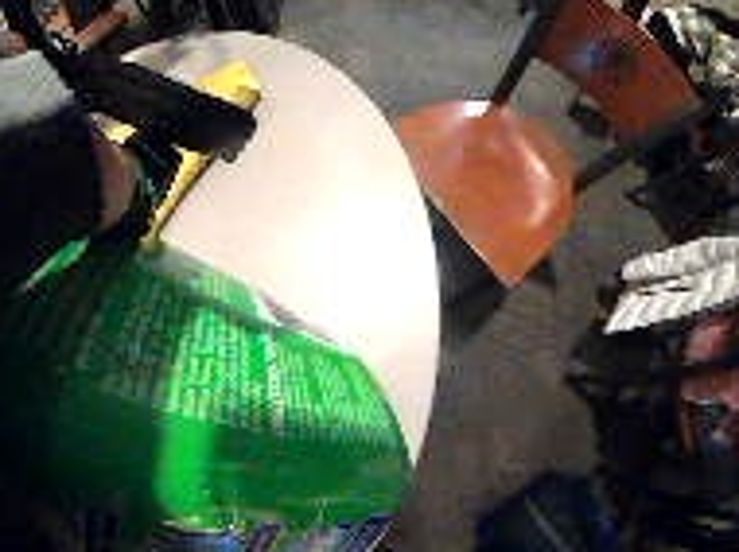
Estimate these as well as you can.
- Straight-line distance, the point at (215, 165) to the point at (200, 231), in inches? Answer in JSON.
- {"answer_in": 2.7}
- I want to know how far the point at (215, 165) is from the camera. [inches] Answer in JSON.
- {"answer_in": 10.2}
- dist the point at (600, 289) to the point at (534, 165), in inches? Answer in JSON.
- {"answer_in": 30.1}
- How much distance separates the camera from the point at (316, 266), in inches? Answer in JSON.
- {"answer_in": 9.3}
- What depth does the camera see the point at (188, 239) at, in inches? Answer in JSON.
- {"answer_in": 9.4}
